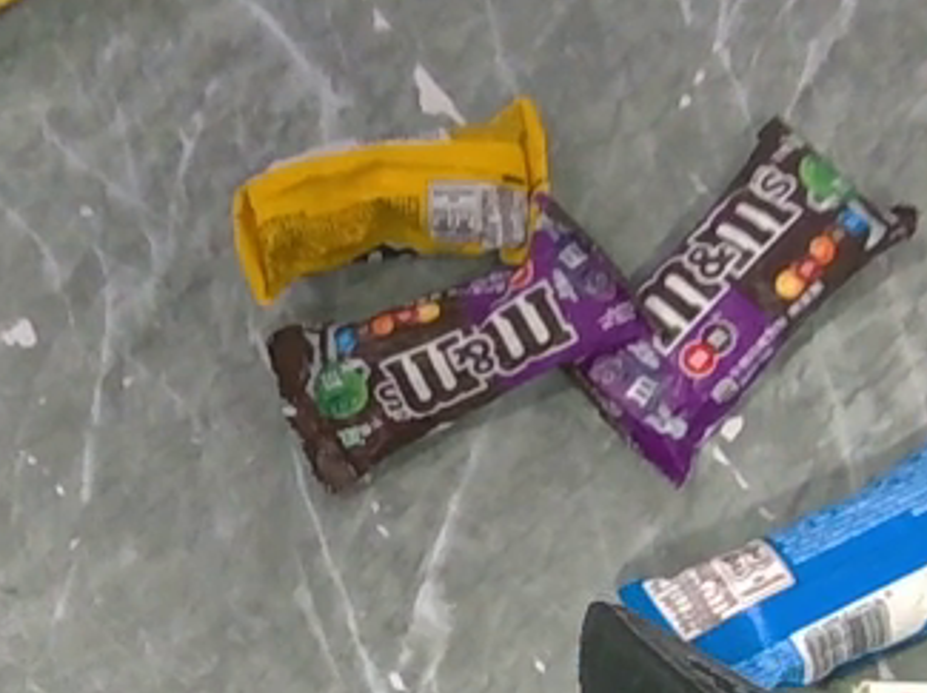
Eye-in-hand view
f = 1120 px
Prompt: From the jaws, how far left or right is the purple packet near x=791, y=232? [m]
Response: right by 0.151

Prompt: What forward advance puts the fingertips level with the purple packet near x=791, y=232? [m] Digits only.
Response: 0.219

